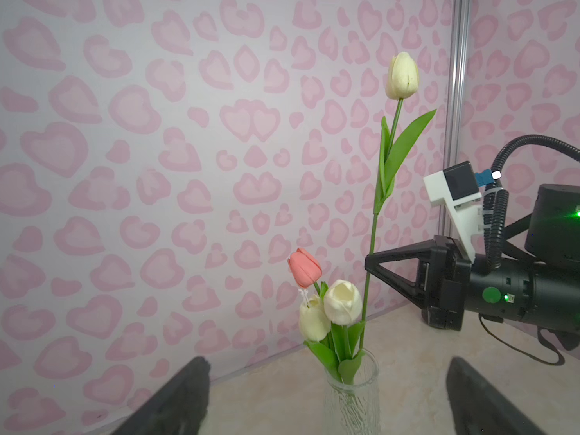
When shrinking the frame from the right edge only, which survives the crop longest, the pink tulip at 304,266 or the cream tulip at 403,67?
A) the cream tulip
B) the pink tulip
B) the pink tulip
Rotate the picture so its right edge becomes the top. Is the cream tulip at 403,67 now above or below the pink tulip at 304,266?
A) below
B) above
B) above
